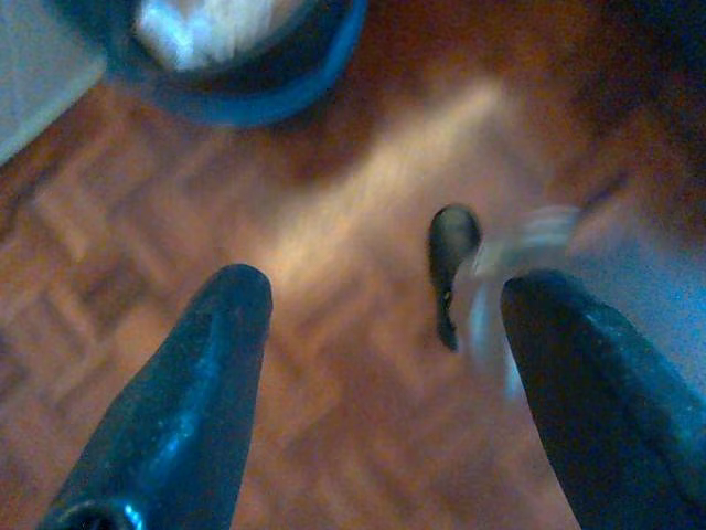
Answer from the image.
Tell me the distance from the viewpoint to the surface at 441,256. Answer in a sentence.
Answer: The surface at 441,256 has a depth from the camera of 23.6in.
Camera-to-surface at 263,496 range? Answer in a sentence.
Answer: In camera coordinates, the surface at 263,496 has a depth of 25.1in.
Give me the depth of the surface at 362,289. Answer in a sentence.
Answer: From the viewpoint of this photo, the surface at 362,289 is 24.6in away.
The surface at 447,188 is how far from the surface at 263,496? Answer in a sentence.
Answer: From the surface at 263,496 to the surface at 447,188 it is 20.2in.
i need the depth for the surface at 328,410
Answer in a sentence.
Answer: The z-distance from the camera to the surface at 328,410 is 24.8in.
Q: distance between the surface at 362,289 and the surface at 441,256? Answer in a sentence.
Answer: From the surface at 362,289 to the surface at 441,256 it is 4.7in.
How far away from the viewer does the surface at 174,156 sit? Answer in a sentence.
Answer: From the look of it, the surface at 174,156 is 26.0in from the camera.
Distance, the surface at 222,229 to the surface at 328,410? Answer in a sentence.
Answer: The surface at 222,229 and the surface at 328,410 sit about 12.0in from each other.
